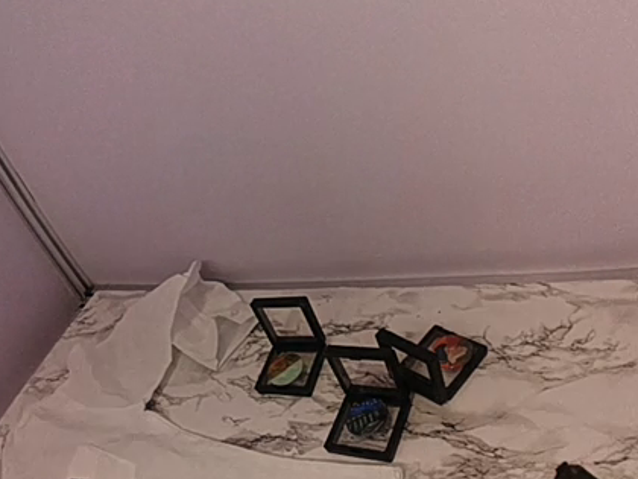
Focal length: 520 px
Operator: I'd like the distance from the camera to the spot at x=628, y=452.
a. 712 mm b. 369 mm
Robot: b
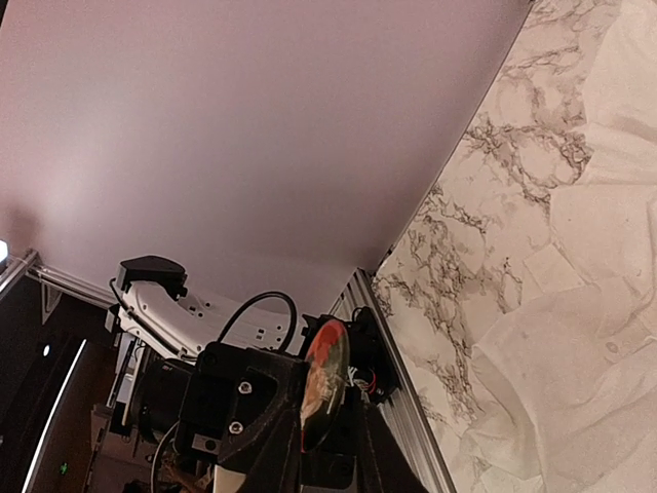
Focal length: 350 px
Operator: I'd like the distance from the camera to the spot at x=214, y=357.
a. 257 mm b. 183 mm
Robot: b
